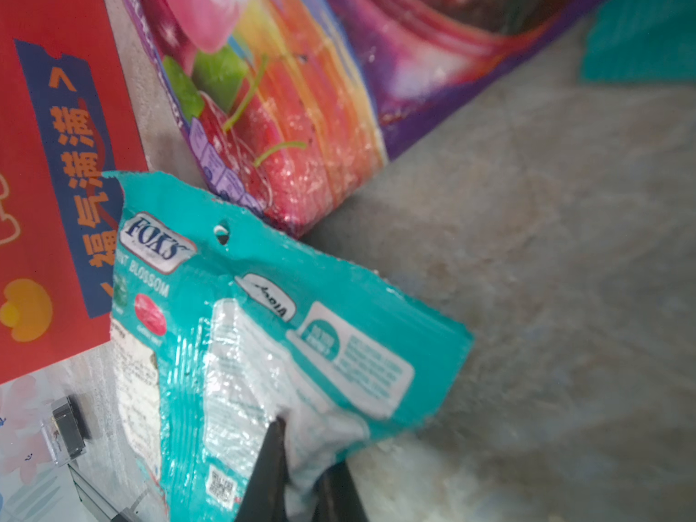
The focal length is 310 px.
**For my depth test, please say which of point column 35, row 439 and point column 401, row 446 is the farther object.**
point column 35, row 439

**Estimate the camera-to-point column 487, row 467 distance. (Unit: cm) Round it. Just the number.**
9

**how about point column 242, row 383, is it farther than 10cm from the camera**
No

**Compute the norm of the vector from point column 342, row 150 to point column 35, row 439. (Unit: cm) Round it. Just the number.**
66

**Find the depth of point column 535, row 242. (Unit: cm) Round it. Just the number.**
7

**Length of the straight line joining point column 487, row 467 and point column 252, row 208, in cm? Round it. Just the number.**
9

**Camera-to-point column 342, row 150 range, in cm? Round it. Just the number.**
7

